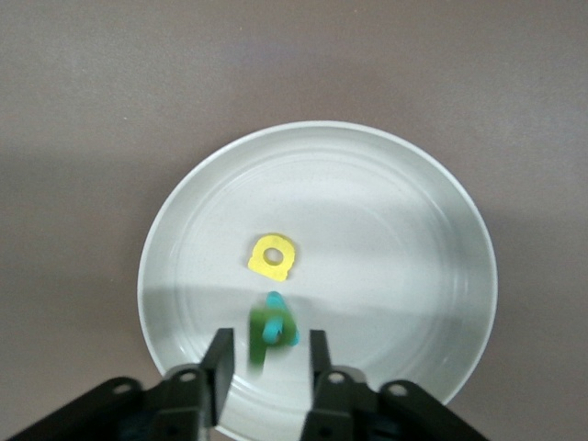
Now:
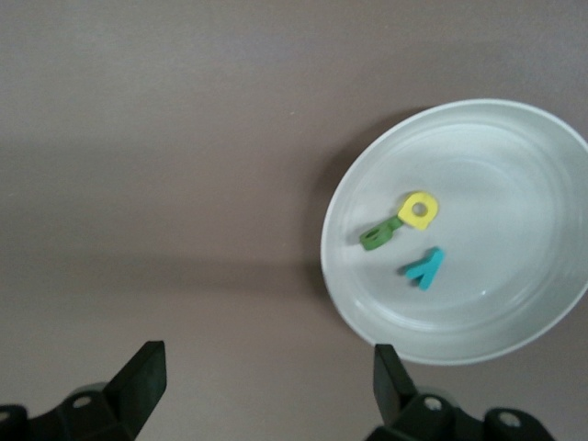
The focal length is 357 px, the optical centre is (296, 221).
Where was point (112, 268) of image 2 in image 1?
out of view
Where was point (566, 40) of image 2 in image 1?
[453, 73]
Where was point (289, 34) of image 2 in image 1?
[124, 21]
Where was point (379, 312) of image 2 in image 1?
hidden
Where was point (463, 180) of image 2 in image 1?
[332, 225]
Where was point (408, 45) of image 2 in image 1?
[268, 52]
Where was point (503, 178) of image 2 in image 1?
[380, 228]
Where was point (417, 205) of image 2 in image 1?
[270, 250]
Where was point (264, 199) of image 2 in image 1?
[84, 221]
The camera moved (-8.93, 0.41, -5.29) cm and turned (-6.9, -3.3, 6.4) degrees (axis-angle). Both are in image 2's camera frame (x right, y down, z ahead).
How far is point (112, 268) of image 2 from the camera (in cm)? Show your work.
Match in image 1: out of view, so can't triangulate
Estimated depth ≈ 28.9 cm
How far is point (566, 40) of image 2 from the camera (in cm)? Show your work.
Match in image 1: (453, 73)
Lens distortion: small
With the camera's turn undone = (453, 73) rotated by (6.9, 3.3, -6.4) degrees = (468, -5)
Disparity in x = 468 - 566 = -98 px
Pixels from centre = 468 - 296 = 172 px
Depth = (focal length · move right - pixels from centre · move ahead) / disparity = (357 · (-8.93) - 172 · (-5.29)) / (-98) = (-3188.01 - (-909.88)) / (-98) = -2278.13 / (-98) = 23.2 cm
